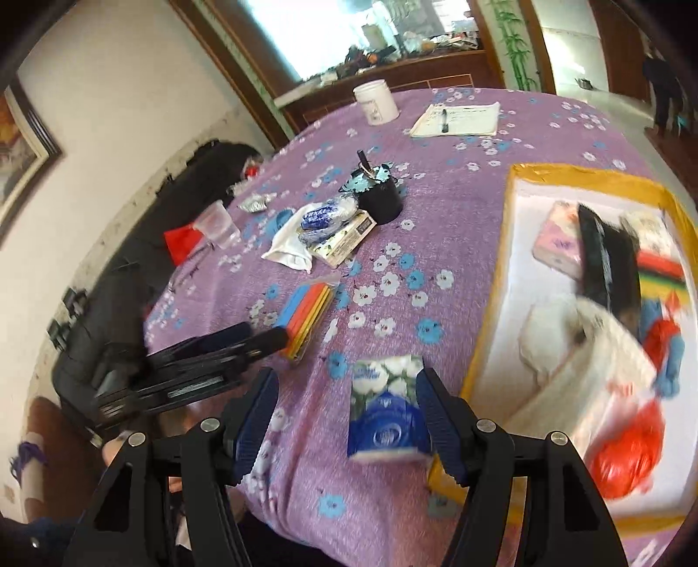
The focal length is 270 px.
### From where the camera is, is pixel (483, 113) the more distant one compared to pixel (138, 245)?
No.

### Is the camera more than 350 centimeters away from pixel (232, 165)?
No.

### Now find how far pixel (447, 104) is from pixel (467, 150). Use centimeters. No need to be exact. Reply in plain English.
That's roughly 29 centimeters.

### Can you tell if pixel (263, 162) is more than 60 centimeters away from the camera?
Yes.

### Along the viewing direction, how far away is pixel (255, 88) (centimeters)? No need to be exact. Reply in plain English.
It's roughly 134 centimeters from the lens.

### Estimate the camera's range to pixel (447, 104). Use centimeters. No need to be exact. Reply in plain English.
The depth is 49 centimeters.

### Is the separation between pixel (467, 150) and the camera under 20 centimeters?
No.

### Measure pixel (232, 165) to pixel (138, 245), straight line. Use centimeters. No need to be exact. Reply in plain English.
roughly 74 centimeters

